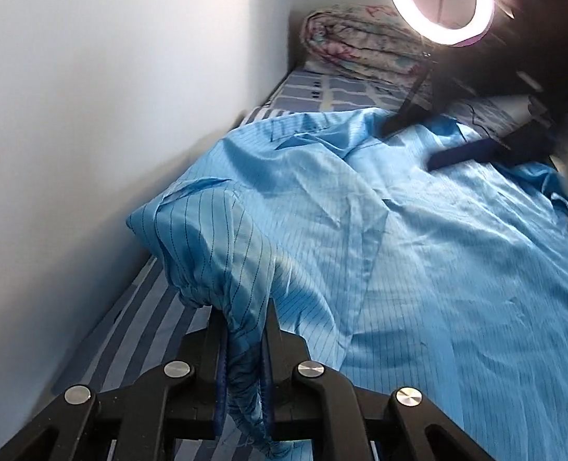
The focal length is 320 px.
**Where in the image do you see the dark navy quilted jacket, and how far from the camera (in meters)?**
dark navy quilted jacket not visible

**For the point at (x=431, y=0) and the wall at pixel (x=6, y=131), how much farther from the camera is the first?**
0.439 meters

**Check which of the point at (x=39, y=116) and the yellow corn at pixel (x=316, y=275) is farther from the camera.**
no yellow corn in view

